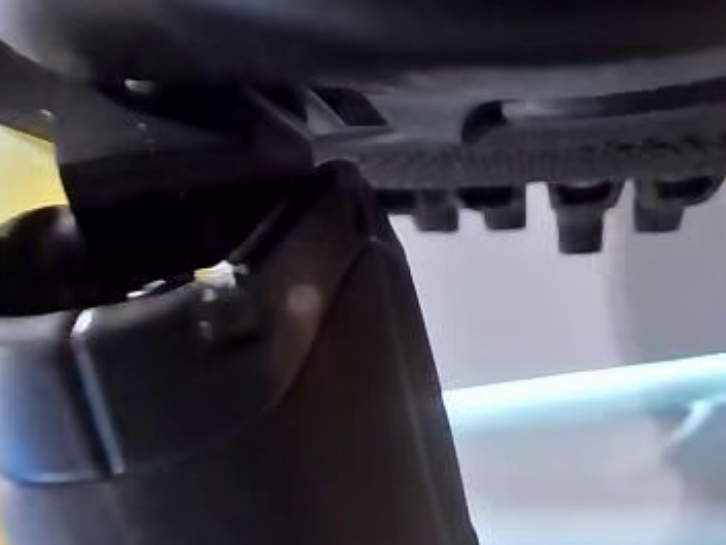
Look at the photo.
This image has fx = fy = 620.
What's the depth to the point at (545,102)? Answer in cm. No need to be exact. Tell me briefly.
From the lens, the point at (545,102) is about 7 centimeters away.
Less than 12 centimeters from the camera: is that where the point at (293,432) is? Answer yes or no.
Yes
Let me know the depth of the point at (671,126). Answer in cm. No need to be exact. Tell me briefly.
Seen from the camera, the point at (671,126) lies at a depth of 7 centimeters.
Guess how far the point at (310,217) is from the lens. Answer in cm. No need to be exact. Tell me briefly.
The point at (310,217) is at a depth of 7 centimeters.
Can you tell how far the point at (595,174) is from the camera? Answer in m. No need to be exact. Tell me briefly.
The distance between the lens and the point at (595,174) is 0.08 meters.
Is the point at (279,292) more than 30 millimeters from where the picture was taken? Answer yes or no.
Yes
